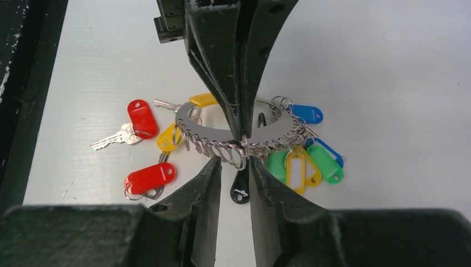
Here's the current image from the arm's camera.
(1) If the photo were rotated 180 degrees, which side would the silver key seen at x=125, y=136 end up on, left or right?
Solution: Right.
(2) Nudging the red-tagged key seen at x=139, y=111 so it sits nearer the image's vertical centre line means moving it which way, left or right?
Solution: Right.
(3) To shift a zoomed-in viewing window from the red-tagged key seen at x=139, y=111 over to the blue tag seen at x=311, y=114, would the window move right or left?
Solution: Right.
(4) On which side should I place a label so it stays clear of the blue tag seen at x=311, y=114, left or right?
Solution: Left.
